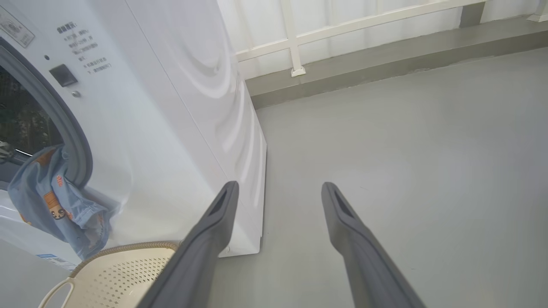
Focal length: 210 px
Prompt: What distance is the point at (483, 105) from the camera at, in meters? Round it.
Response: 0.67 m.

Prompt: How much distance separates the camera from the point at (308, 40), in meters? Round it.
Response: 1.05 m.

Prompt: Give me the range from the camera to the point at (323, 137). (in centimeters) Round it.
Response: 79 cm.

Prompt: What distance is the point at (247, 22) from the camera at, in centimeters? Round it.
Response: 101 cm.

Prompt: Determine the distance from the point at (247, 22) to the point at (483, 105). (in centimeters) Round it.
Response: 102 cm.

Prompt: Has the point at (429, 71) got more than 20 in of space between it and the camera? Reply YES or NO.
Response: YES.

